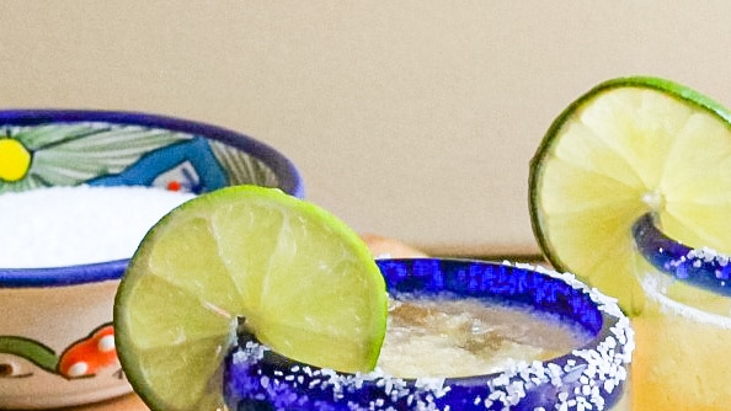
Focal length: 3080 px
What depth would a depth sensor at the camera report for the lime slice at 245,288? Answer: approx. 57.9 centimetres
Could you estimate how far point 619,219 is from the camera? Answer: approx. 67.5 centimetres
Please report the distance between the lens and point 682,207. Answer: approx. 66.3 centimetres
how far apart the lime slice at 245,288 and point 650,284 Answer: approx. 12.0 centimetres
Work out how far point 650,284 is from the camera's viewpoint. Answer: approx. 66.9 centimetres
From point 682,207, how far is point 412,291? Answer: approx. 7.3 centimetres
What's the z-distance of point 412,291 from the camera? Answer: approx. 62.2 centimetres
